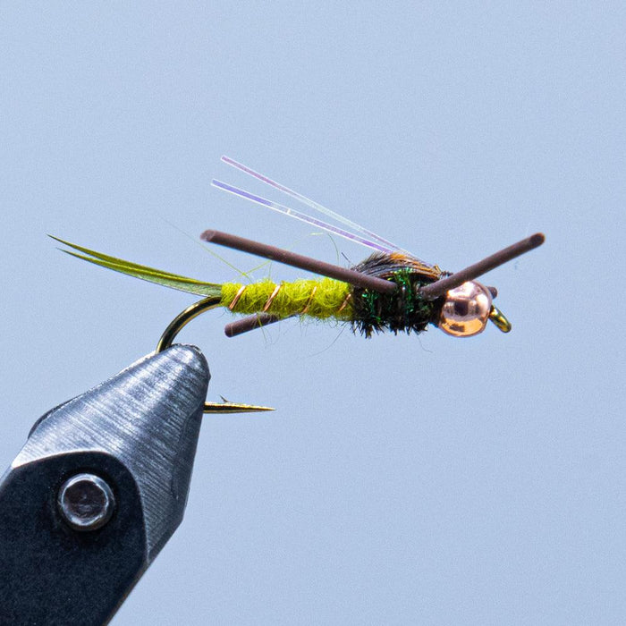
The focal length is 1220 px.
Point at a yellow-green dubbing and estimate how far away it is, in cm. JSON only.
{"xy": [292, 299], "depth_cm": 5.9}
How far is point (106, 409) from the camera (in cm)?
5.0
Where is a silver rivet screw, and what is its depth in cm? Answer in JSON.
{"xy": [86, 502], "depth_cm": 4.8}
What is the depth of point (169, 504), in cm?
5.0
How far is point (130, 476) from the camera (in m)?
0.05
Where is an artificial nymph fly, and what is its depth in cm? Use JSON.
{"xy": [341, 289], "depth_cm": 5.9}
